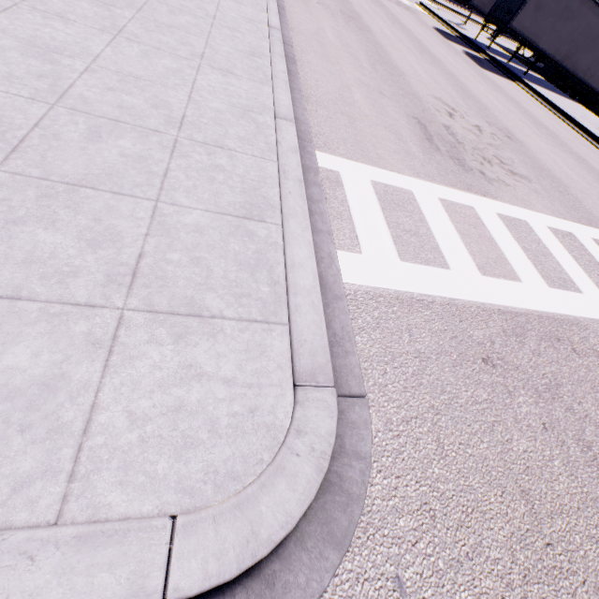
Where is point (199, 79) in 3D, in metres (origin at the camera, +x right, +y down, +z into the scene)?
(-1.56, -3.46, 4.70)

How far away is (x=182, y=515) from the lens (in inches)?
63.1

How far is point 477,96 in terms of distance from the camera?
12.0 m

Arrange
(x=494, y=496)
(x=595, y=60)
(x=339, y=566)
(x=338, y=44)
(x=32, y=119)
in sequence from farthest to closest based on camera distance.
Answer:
(x=595, y=60) → (x=338, y=44) → (x=32, y=119) → (x=494, y=496) → (x=339, y=566)

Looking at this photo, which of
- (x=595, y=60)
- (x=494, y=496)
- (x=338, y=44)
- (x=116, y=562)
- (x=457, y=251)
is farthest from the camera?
(x=595, y=60)

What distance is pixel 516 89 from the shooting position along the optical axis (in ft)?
54.2

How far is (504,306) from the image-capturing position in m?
4.12

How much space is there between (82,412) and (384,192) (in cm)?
484

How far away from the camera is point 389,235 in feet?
14.0

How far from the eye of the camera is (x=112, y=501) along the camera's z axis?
156 centimetres

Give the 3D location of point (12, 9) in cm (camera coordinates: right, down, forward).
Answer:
(-398, -402, 416)

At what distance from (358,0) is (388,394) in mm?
24154

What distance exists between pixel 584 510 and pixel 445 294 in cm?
239

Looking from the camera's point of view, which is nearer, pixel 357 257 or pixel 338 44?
pixel 357 257

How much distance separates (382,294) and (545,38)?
25228 mm

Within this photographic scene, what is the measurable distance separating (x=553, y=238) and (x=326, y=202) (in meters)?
5.12

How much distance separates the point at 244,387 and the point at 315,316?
2.90ft

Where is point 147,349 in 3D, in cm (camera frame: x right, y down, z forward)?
(-104, 34, 205)

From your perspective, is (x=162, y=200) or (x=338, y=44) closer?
(x=162, y=200)

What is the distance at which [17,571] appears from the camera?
1.31 meters

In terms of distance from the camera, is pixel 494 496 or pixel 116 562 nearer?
pixel 116 562

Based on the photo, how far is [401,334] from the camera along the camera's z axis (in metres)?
3.23

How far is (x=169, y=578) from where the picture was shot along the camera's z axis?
56.7 inches
